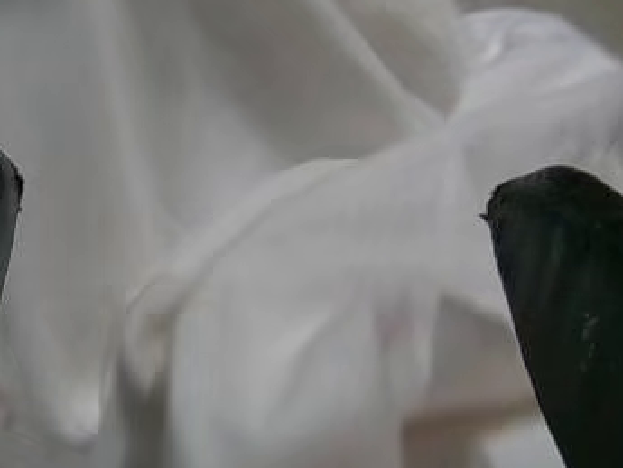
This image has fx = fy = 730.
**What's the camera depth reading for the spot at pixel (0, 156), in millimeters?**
93 mm.

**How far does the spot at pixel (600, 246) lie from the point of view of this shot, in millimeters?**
81 mm.

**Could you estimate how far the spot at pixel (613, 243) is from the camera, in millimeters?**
80 mm.

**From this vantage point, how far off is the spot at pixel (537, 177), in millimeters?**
102 mm.

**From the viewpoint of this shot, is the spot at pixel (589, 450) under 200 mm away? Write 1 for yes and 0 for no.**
1

